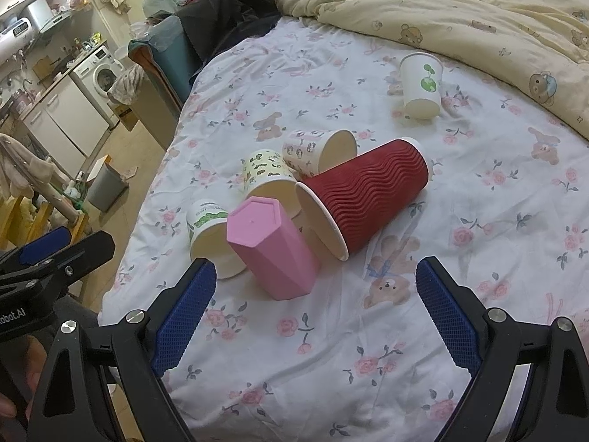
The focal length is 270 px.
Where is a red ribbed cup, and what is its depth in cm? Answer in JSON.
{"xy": [349, 202], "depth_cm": 22.5}
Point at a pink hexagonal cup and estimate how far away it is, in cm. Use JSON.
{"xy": [261, 234], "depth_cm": 19.9}
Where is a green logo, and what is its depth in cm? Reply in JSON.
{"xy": [427, 83], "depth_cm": 33.0}
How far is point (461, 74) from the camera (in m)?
0.384
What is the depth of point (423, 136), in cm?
34.7
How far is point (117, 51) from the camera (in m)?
0.749
